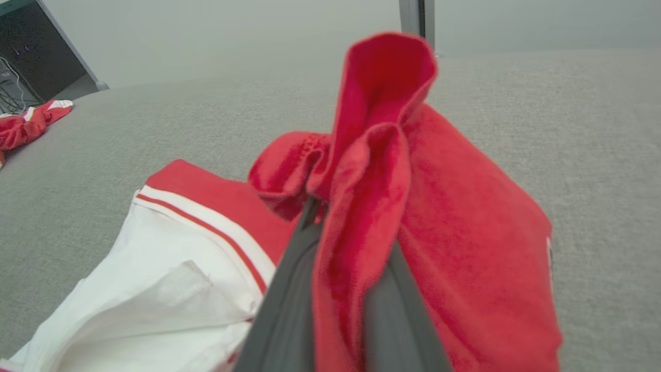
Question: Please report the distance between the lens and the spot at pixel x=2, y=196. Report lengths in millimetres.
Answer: 341 mm.

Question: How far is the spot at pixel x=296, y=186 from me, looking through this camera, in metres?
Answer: 0.096 m.

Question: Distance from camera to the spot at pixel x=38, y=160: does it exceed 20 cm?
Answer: Yes.

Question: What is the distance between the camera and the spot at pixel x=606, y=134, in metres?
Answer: 0.203 m.

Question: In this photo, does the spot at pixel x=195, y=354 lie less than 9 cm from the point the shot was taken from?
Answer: No.

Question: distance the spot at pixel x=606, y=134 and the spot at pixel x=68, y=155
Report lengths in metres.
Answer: 0.525 m.

